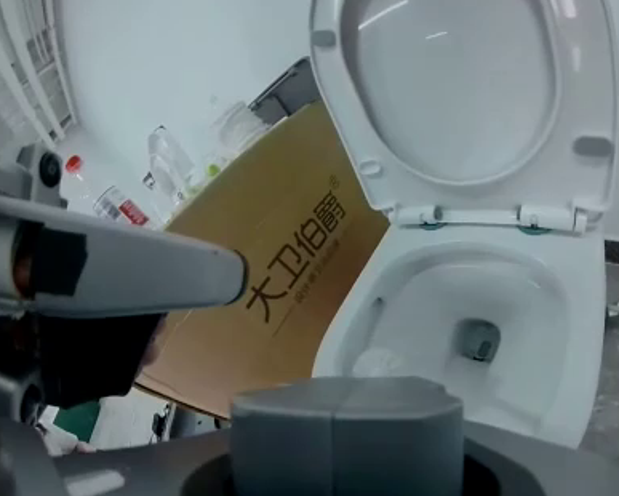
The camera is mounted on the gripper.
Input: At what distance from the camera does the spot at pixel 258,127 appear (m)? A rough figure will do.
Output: 0.54 metres
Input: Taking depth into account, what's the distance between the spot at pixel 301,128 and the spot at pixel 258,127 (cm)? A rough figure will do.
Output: 9 centimetres
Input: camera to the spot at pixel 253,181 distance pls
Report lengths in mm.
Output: 488 millimetres
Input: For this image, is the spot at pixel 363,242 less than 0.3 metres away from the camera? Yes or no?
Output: no
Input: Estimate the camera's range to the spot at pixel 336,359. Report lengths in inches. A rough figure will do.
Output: 12 inches
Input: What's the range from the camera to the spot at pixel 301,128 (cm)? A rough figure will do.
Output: 55 centimetres
